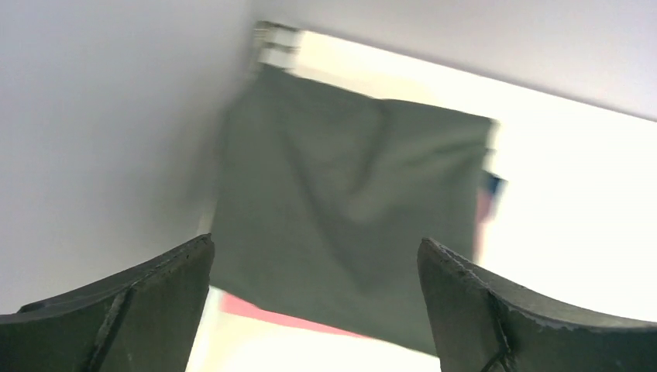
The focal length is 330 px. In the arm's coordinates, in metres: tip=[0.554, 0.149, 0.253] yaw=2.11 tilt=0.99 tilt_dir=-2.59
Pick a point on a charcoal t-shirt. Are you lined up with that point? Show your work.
Charcoal t-shirt: pixel (349, 201)
Spot straight below the gripper: (325, 242)
Offset right in the picture ≈ 0.020 m
Offset up in the picture ≈ 0.033 m
Picture right, in the arm's axes = (cos(yaw), sin(yaw)) = (cos(2.11), sin(2.11)) = (-0.513, 0.858)
Picture up, in the arm's axes = (-sin(yaw), cos(yaw)) = (-0.858, -0.513)
Move = offset right × picture right + offset up × picture up = 0.020 × (-0.513, 0.858) + 0.033 × (-0.858, -0.513) = (-0.039, 0.000) m
New position = tip + move = (0.554, 0.149) + (-0.039, 0.000) = (0.515, 0.149) m
Distance to move = √((-0.039)² + 0.000²) = 0.039 m
Lined up (within 0.02 m)? 0.039 ≥ 0.02, so no
